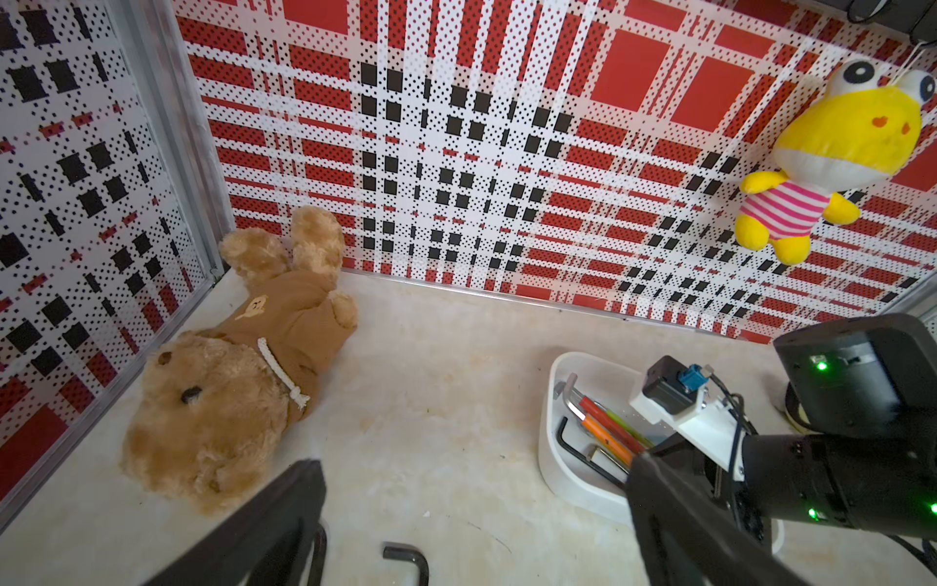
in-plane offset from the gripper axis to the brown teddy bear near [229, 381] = left 204mm, down 101mm
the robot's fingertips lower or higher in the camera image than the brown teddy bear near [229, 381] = lower
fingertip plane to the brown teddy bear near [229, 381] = 151mm
